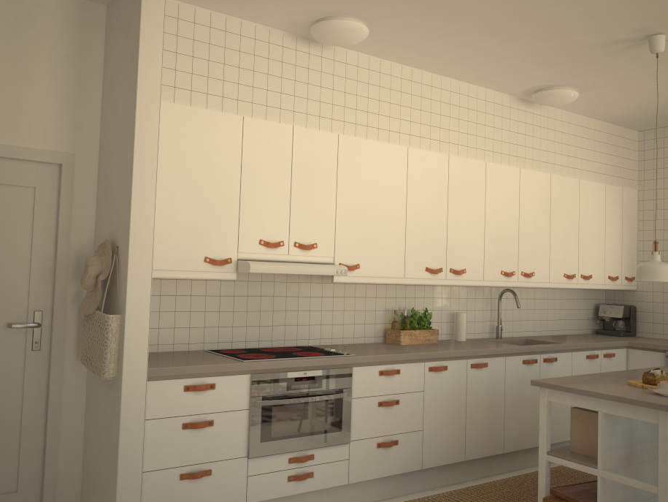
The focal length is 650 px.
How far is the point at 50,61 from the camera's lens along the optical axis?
348cm

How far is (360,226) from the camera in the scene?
4264 mm

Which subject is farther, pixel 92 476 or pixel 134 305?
pixel 92 476

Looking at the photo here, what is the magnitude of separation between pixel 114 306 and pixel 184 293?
2.30 feet

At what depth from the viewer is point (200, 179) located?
3615mm

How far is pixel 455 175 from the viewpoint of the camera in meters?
4.79

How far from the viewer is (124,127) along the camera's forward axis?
3.26 metres

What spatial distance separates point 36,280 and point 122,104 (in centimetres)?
105

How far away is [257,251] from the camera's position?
382 centimetres

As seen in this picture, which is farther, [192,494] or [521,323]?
[521,323]

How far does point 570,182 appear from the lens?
5.60 metres

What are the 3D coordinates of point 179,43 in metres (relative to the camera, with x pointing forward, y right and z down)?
(3.56, -0.86, -1.15)

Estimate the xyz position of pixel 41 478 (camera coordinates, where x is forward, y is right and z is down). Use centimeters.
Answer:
(347, -156, 121)

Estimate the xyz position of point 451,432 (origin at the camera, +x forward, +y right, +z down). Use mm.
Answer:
(4416, 797, 1227)

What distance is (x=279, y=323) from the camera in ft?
14.1

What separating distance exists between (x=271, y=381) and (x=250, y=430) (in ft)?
0.92

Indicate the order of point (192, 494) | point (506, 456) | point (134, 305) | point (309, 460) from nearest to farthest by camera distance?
point (134, 305)
point (192, 494)
point (309, 460)
point (506, 456)

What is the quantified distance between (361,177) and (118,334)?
1897 millimetres

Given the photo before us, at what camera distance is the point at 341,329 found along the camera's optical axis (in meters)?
4.58

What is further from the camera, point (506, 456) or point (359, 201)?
point (506, 456)

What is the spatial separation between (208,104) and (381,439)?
7.48 feet

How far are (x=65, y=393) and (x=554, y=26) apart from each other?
3.44 metres

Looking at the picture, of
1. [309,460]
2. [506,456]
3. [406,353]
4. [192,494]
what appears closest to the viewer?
[192,494]
